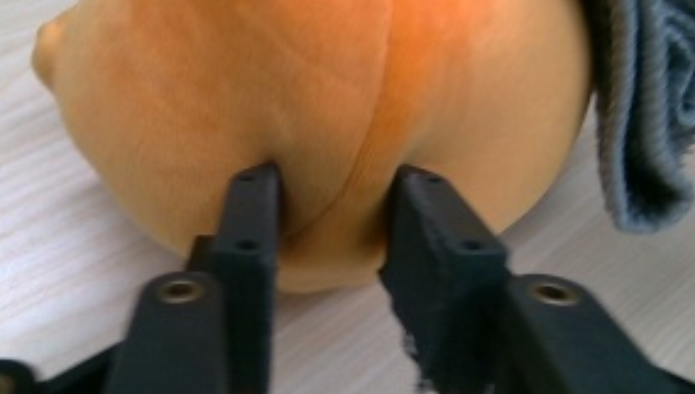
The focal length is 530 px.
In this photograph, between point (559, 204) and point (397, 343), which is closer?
point (397, 343)

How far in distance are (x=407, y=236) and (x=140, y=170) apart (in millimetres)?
54

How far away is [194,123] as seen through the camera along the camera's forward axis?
0.096 metres

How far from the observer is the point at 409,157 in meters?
0.100

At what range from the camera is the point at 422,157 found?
0.102 m

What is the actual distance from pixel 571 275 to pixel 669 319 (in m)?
0.038

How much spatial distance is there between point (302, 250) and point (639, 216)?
11.1 cm

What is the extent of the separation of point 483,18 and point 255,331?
6.6 cm

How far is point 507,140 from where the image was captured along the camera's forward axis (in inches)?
4.50

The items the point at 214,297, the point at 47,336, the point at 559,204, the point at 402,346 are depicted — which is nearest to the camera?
the point at 214,297

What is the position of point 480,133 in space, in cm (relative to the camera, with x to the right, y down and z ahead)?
(2.6, -1.3, 10.7)

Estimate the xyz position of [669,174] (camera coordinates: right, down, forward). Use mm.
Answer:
(89, -6, 158)

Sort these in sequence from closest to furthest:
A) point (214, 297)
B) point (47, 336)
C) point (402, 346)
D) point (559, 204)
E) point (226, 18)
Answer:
point (214, 297), point (226, 18), point (47, 336), point (402, 346), point (559, 204)

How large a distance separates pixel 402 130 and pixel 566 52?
0.054m

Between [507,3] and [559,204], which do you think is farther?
[559,204]

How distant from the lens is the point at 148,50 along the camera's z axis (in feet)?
0.305

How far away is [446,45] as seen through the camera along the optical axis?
0.301 ft

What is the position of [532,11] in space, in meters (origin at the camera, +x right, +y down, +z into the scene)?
(0.036, -0.036, 0.107)

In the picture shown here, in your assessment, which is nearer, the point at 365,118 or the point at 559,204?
the point at 365,118

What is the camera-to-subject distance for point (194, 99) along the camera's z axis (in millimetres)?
94

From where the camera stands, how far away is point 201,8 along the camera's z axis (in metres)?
0.089

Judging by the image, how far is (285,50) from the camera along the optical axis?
8.8 cm

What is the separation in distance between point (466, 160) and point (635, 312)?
0.134 m
